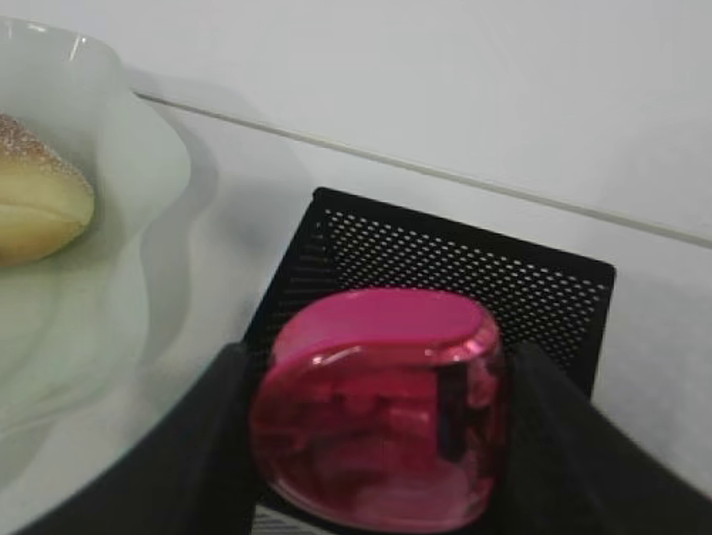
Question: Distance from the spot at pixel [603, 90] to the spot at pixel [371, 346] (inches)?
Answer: About 10.1 in.

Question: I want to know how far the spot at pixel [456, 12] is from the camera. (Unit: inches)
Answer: Approximately 13.8 in.

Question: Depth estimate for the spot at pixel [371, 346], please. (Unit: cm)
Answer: Roughly 10.3 cm.

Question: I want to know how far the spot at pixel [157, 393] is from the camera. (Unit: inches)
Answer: It's roughly 10.3 in from the lens.

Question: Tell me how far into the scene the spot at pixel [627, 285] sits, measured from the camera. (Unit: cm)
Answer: The spot at pixel [627, 285] sits about 26.5 cm away.

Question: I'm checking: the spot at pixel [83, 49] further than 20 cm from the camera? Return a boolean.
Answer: True

